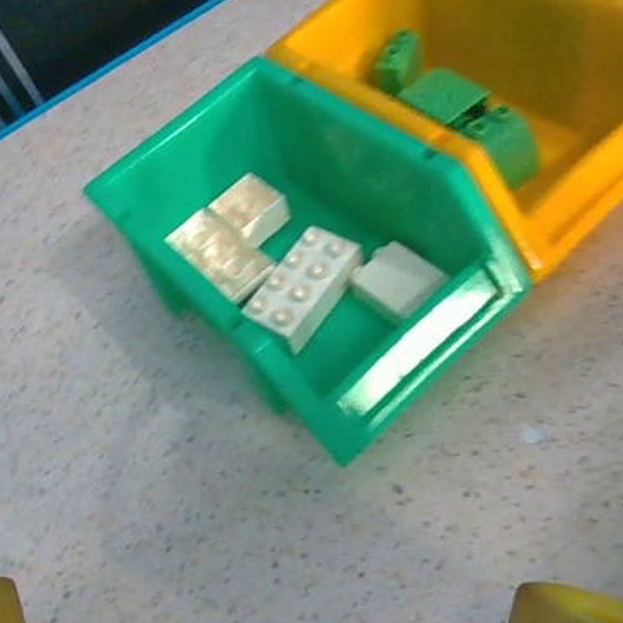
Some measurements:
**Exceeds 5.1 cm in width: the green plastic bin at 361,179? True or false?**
true

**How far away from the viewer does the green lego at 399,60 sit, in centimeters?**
It's 37.2 cm away.

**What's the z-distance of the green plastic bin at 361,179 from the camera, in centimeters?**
Close to 33.3 cm.

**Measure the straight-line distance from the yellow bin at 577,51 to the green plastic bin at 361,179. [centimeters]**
It comes to 12.6 cm.

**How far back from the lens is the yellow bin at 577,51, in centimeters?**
I'd estimate 32.9 cm.

